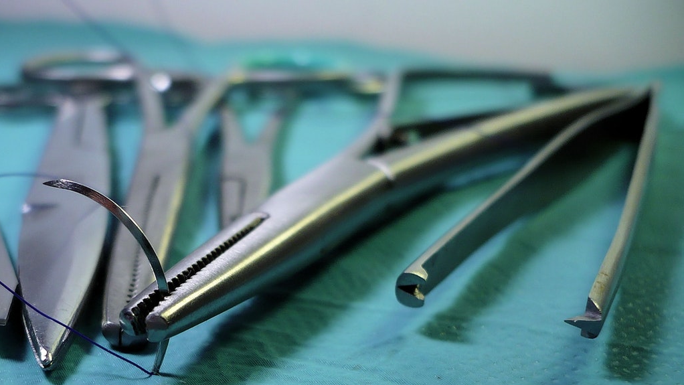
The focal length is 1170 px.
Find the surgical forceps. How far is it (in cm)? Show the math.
Position in the image: (335, 207)
Edge pixels: (121, 319), (640, 92)
Span in the image = √((640 - 121)² + (319 - 92)²) = 566 px
Physical span ≈ 5.9 cm
Distance = focal length · physical span / span in the image = 1170 · 5.9 / 566 = 12.2 cm
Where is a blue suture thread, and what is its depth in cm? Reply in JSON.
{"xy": [8, 287], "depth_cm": 11.2}
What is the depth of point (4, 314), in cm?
10.9
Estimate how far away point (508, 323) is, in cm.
11.7
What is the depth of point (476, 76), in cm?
17.5
